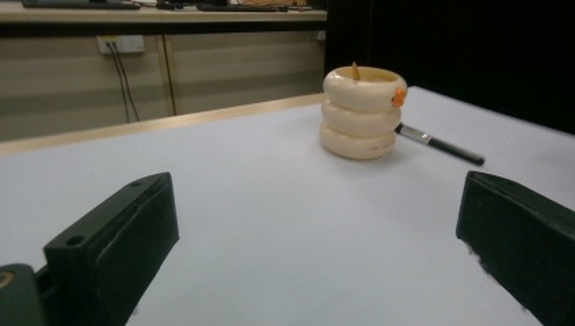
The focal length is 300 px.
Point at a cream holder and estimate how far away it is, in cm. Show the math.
Pixel: (362, 105)
Edges: (321, 108), (401, 117)
Apparent size = sqrt((401 - 321)**2 + (117 - 108)**2) = 81 px
Real size ~ 9.8 cm
Distance = focal length * real size / apparent size = 300 * 9.8 / 81 = 36.3 cm
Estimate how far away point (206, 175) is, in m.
0.330
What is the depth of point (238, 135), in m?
0.425
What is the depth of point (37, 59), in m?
1.128
